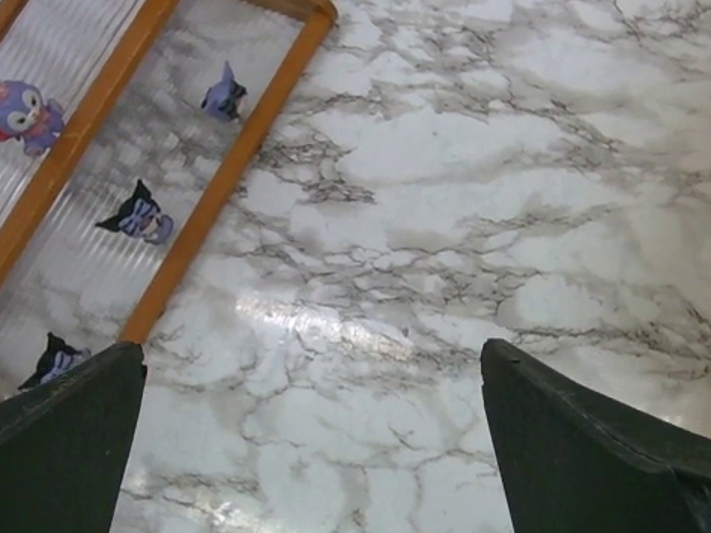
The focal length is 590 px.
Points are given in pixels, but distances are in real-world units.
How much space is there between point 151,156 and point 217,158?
7.1 cm

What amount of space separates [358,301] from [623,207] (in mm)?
229

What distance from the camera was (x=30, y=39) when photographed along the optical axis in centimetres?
45.6

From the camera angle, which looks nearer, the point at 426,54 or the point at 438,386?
the point at 438,386

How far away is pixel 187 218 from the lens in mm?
554

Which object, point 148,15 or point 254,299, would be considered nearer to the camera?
point 148,15

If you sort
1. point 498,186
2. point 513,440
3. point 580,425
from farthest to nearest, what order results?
point 498,186 > point 513,440 > point 580,425

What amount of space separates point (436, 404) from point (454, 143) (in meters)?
0.23

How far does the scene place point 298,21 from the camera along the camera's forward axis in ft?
1.93

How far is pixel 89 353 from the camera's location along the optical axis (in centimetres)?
52.9

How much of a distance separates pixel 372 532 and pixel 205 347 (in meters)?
0.21

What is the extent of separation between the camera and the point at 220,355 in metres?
0.52

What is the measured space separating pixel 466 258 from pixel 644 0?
0.28 m

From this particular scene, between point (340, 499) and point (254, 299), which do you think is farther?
point (254, 299)

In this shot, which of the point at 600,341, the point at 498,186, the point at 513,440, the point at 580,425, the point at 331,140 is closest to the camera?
the point at 580,425

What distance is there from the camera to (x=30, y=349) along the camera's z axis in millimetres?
549

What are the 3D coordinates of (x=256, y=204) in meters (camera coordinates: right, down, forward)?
(-0.092, -0.057, 0.546)

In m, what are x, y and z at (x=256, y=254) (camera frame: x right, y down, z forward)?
(-0.090, -0.011, 0.533)

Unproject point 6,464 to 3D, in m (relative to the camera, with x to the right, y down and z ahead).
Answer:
(-0.052, 0.029, 0.084)

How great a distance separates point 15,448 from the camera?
0.09m

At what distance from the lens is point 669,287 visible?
0.46 meters

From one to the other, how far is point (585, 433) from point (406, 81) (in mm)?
504

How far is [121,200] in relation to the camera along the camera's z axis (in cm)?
57.2
